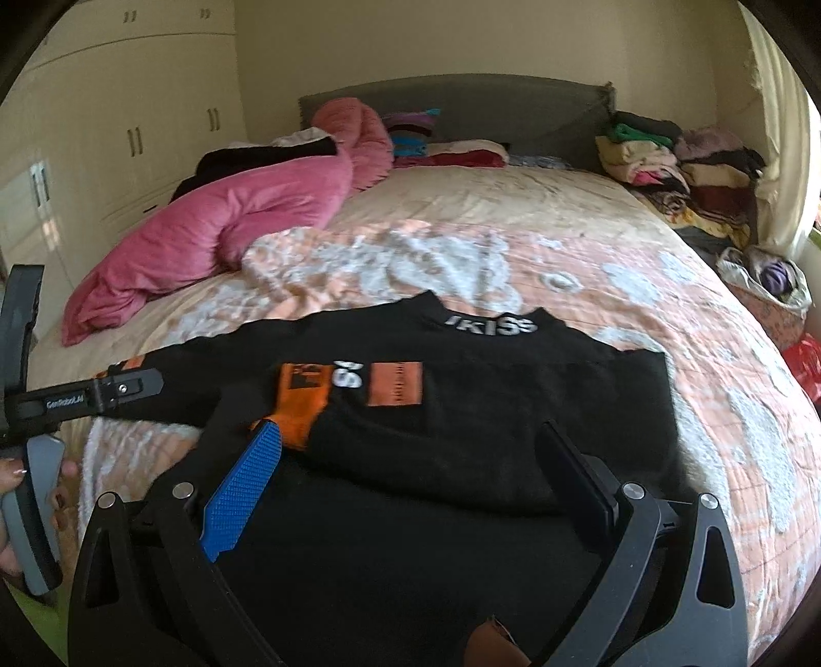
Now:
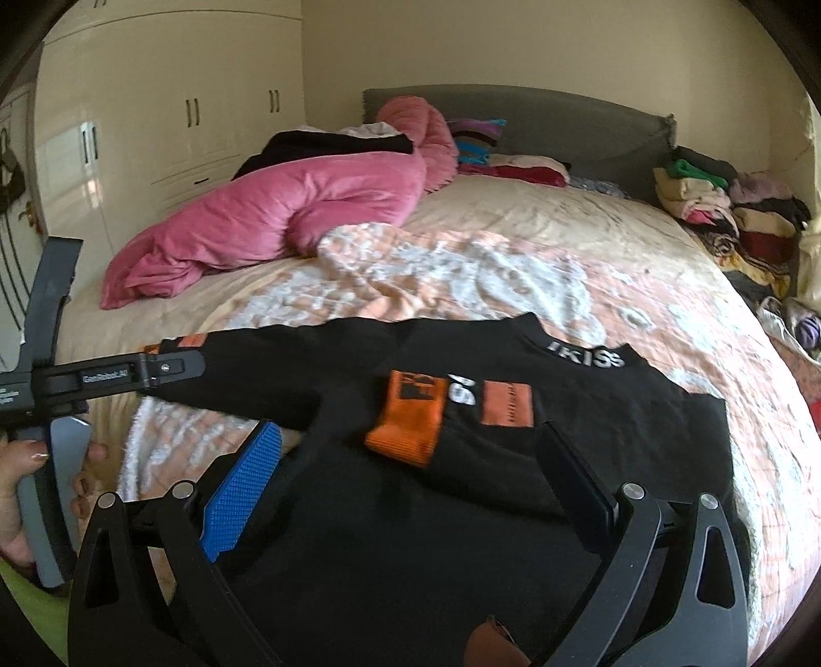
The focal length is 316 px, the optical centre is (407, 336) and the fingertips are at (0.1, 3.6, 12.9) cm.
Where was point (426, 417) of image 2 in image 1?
[310, 404]
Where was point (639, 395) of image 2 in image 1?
[552, 359]
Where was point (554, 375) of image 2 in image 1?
[452, 349]
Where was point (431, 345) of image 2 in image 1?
[327, 335]
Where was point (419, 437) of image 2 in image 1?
[299, 423]
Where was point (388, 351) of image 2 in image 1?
[287, 346]
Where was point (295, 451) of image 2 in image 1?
[197, 445]
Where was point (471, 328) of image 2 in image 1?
[368, 314]
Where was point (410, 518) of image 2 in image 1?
[292, 501]
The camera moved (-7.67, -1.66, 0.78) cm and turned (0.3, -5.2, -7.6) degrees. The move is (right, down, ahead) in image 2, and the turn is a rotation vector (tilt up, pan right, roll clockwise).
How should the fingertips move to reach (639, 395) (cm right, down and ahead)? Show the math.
Match in image 1: (552, 359)
Lens distortion: too large to triangulate
Depth ~ 24.6 cm
Right of the camera ~ 22.8 cm
Down from the camera ~ 5.8 cm
Offset = (right, down, depth) - fingertips = (22.8, 5.8, 24.6) - (0.1, 3.6, 12.9) = (22.7, 2.2, 11.7) cm
Between the fingers? no
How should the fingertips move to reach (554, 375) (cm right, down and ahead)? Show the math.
Match in image 1: (452, 349)
Lens distortion: too large to triangulate
Depth ~ 27.7 cm
Right of the camera ~ 14.1 cm
Down from the camera ~ 3.7 cm
Offset = (right, down, depth) - fingertips = (14.1, 3.7, 27.7) - (0.1, 3.6, 12.9) = (14.0, 0.1, 14.8) cm
Between the fingers? no
